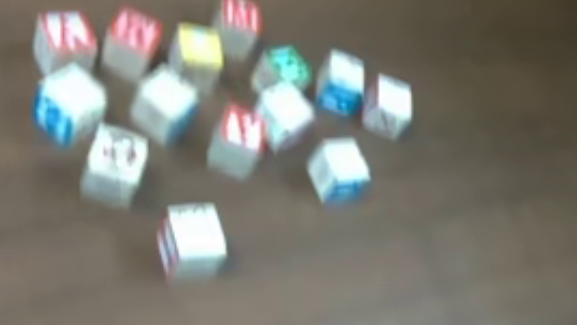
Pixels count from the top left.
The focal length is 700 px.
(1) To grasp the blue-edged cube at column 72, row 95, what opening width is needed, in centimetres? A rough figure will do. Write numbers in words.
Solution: four centimetres
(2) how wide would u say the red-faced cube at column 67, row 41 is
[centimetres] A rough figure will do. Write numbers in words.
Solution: four centimetres
